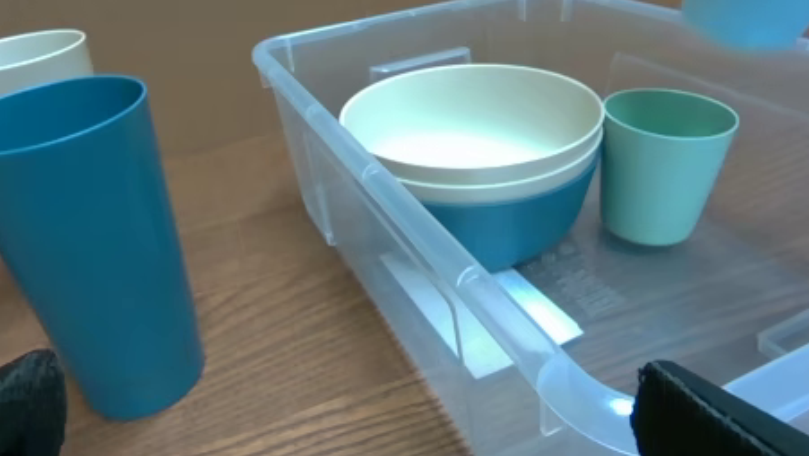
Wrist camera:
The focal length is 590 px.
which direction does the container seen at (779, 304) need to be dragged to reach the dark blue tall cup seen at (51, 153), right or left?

left

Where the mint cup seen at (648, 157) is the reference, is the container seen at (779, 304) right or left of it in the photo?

right

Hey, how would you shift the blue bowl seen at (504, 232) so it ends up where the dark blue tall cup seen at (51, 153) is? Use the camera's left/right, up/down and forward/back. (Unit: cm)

20.8 to the left, 4.2 up, 11.1 back

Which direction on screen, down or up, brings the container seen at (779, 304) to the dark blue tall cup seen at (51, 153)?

up

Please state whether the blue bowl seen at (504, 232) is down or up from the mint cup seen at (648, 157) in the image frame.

down

